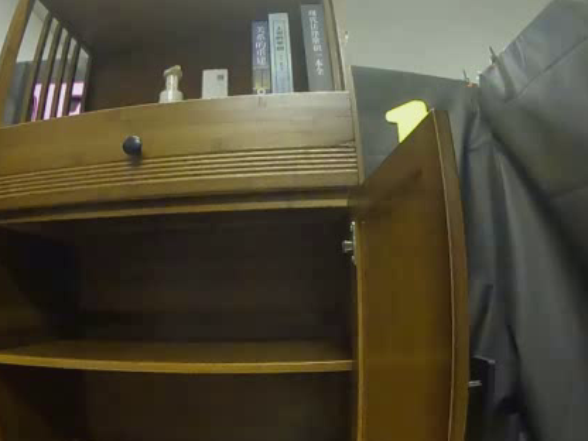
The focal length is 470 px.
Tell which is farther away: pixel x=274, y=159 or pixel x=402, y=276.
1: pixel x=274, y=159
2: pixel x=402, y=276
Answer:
1
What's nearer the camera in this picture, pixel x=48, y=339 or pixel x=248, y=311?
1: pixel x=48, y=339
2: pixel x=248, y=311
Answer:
1
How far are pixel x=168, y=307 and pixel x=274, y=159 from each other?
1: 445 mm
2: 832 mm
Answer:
1
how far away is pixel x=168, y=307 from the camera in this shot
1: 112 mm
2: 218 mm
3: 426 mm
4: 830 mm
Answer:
4
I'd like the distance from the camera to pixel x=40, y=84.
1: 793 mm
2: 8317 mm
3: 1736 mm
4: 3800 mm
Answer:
1
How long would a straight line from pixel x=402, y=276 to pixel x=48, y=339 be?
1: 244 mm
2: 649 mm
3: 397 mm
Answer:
2
